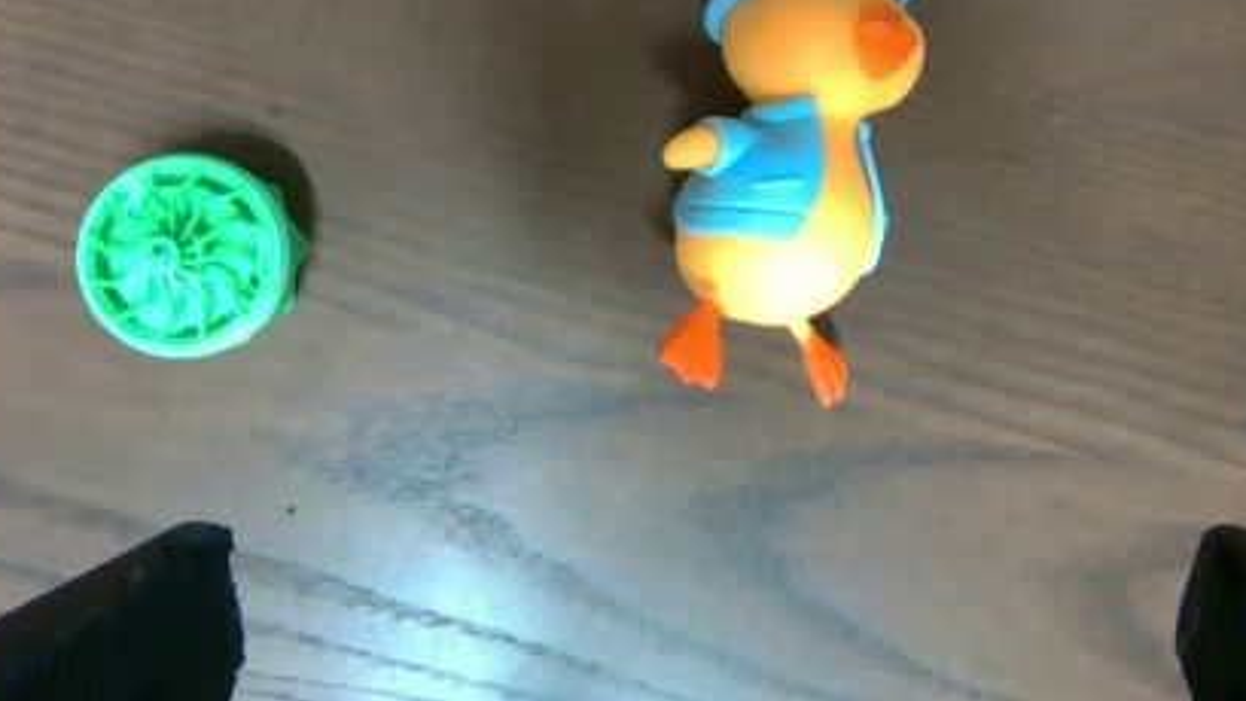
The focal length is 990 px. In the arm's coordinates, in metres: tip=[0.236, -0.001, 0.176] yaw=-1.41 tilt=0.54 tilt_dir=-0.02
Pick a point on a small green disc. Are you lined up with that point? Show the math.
Small green disc: pixel (190, 242)
Going straight down, the gripper lands at: (617, 399)
Error right in the image ≈ -0.109 m
Error up in the image ≈ 0.041 m
Image right, in the arm's axes = (cos(yaw), sin(yaw)) = (cos(-1.41), sin(-1.41)) = (0.160, -0.987)
Image up, in the arm's axes = (-sin(yaw), cos(yaw)) = (0.987, 0.160)
Move = error right × image right + error up × image up = -0.109 × (0.160, -0.987) + 0.041 × (0.987, 0.160) = (0.023, 0.114) m
Goal = tip + move = (0.236, -0.001) + (0.023, 0.114) = (0.259, 0.113) m
Length of the move = √(0.023² + 0.114²) = 0.116 m
Lined up (within 0.02 m)? 0.116 ≥ 0.02, so no
